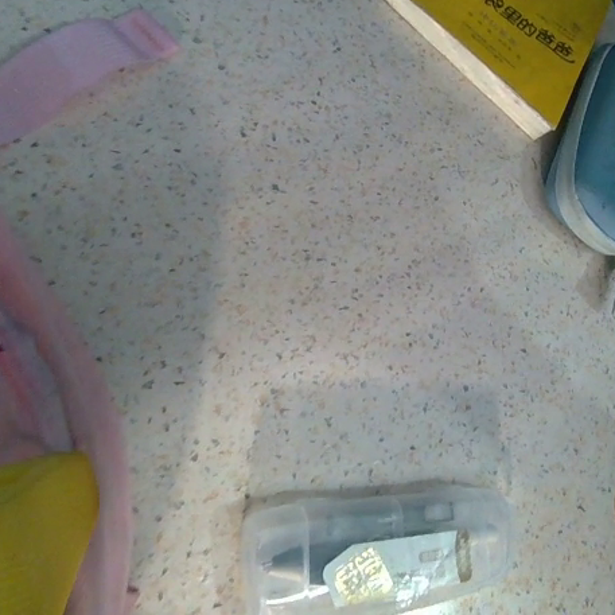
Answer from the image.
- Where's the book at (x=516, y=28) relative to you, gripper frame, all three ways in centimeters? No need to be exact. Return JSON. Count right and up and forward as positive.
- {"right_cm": 11, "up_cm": 7, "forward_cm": 34}
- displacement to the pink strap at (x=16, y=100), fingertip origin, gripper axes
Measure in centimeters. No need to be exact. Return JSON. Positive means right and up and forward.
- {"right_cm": -14, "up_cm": 5, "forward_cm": 16}
